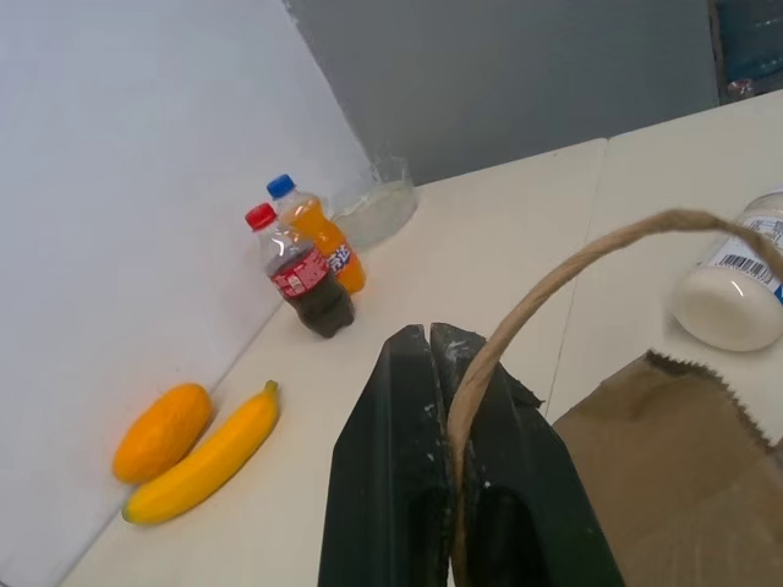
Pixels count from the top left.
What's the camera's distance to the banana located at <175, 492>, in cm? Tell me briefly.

The banana located at <175, 492> sits 41.4 cm from the camera.

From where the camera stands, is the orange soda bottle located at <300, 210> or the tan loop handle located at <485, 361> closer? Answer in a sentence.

In the comparison between the orange soda bottle located at <300, 210> and the tan loop handle located at <485, 361>, the closer to the camera is the tan loop handle.

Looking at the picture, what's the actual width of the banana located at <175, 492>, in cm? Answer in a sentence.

The breadth of the banana located at <175, 492> is about 3.8 cm.

